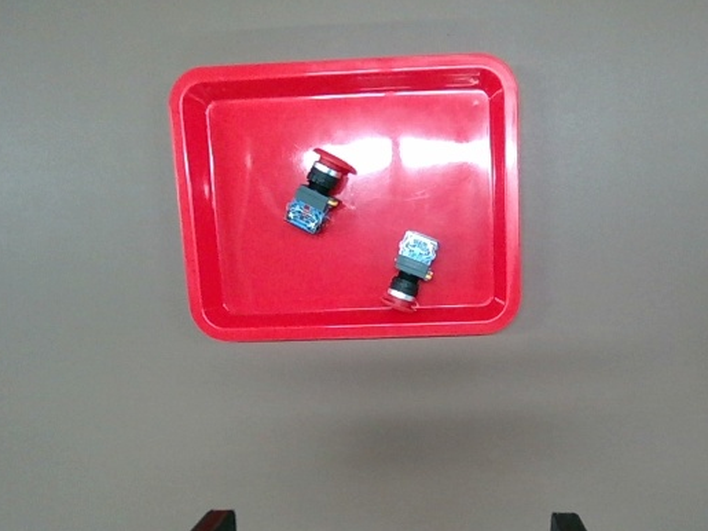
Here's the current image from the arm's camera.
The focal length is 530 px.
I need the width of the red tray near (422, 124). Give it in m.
0.330m
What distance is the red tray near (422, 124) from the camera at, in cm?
53.1cm
